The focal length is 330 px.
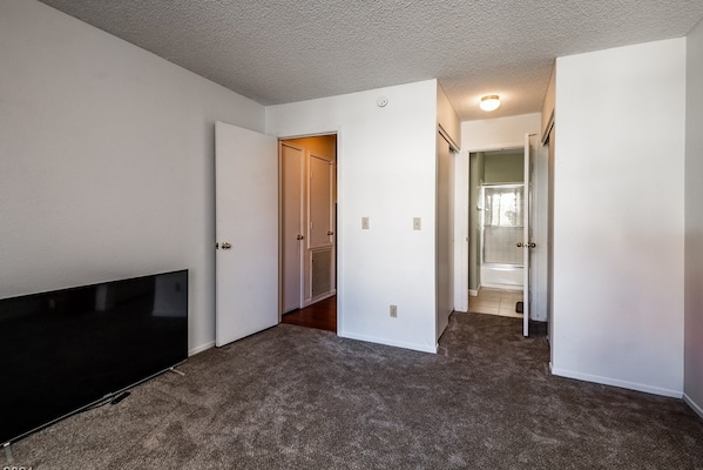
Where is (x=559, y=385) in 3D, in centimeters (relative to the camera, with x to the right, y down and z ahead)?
(151, 110, 246)

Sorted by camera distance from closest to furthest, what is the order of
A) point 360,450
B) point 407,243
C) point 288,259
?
1. point 360,450
2. point 407,243
3. point 288,259

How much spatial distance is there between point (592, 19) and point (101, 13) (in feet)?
9.98

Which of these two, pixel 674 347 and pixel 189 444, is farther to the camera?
pixel 674 347

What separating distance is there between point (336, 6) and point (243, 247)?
2.21 meters

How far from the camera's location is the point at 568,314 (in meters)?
2.60

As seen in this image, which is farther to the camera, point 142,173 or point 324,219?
point 324,219

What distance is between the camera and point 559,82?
2.59 meters

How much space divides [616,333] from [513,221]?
14.4 ft

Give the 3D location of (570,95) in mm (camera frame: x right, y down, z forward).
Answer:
(1670, -1060, 2547)

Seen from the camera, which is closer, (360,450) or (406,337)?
(360,450)

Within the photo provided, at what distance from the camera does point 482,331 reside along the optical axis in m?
3.64

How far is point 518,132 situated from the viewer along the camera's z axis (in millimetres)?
4080

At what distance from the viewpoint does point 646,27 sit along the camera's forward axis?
2.14m

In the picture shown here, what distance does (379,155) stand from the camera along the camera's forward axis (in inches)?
127

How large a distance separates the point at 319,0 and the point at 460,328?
132 inches

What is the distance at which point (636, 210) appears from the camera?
2.37 m

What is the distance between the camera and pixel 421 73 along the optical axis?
286 centimetres

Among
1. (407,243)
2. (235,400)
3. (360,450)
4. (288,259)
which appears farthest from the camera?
(288,259)

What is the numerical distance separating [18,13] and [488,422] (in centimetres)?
359

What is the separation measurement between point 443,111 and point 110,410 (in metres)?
3.56

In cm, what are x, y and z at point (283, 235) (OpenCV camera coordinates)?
(-85, 1, 408)

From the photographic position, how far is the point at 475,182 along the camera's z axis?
5.32 metres
